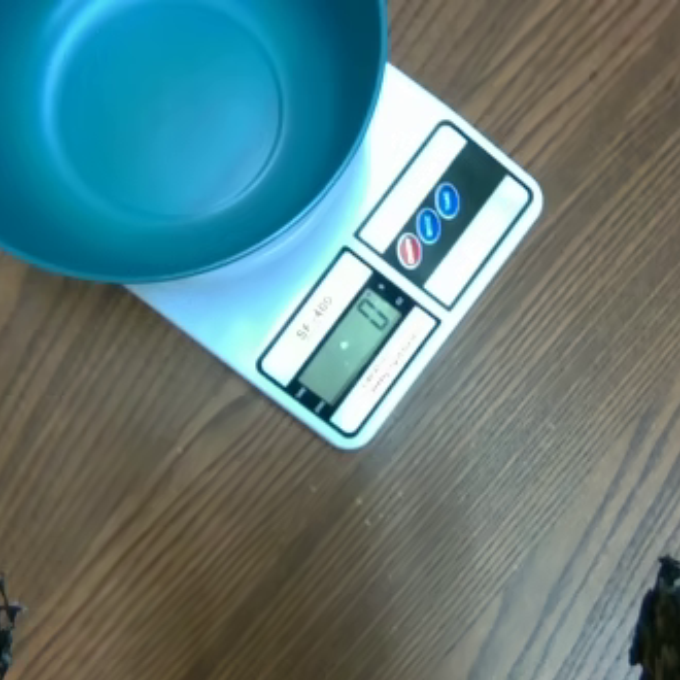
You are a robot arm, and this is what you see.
Need the left-right offset of the blue bowl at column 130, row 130 wrt the fingertips.
(a) left: 83 millimeters (b) right: 83 millimeters
a

Need the left-right offset of the display wrt the fingertips.
Right: 19 millimeters.

gripper pushed 100 millimeters where it points... still short of the scale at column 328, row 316?
(a) No (b) Yes
b

Tell me how much farther the gripper must advance to line up with the display.
(a) 324 millimeters (b) 209 millimeters
b

How far ahead of the fingertips, along the approach axis, is the blue bowl?
(a) 227 millimeters (b) 56 millimeters (c) 113 millimeters (d) 454 millimeters
a

